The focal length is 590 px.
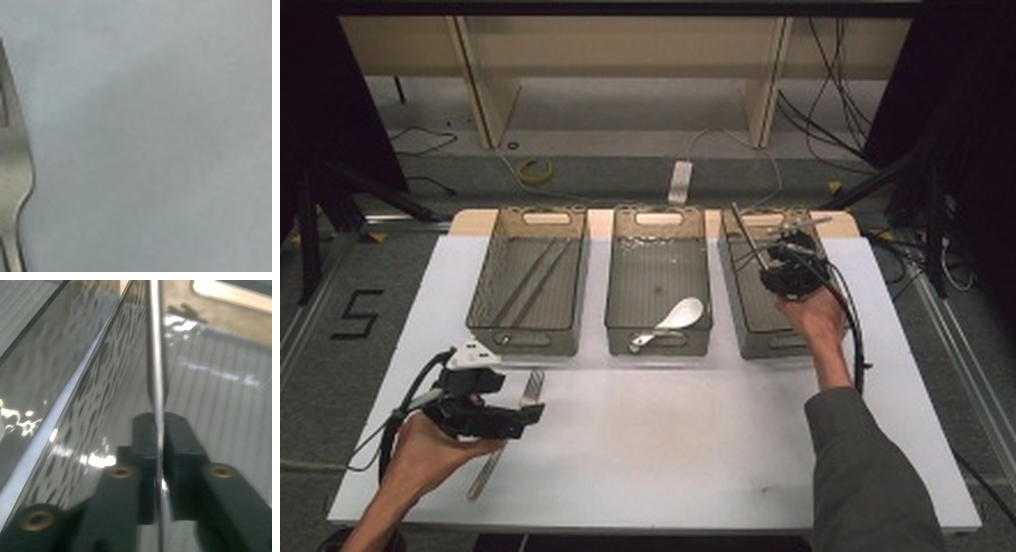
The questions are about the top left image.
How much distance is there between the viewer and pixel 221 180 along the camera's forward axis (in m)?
0.18

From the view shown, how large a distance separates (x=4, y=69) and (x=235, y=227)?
86 millimetres

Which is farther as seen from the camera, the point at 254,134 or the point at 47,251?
the point at 254,134

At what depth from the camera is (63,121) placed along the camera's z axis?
183 mm

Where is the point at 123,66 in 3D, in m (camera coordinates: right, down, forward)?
(-0.004, -0.023, 0.192)

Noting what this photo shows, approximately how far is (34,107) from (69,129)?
0.043 feet

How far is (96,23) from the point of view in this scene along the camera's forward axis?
0.20m

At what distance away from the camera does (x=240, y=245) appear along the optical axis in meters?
0.18

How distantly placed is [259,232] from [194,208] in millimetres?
21

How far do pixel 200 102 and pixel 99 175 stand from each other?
0.04 metres

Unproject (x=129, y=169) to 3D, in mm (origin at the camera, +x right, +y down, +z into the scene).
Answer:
(-3, 10, 181)

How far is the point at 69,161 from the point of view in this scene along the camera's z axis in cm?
17.9

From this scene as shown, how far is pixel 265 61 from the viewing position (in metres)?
0.20

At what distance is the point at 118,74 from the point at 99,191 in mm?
39

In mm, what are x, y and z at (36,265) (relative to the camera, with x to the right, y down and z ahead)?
(-28, 36, 167)

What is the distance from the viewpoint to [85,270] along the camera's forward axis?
0.17 metres

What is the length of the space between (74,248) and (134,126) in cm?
4.2

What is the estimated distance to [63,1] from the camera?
0.20 meters

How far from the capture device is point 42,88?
7.28 inches

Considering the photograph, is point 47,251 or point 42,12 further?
point 42,12
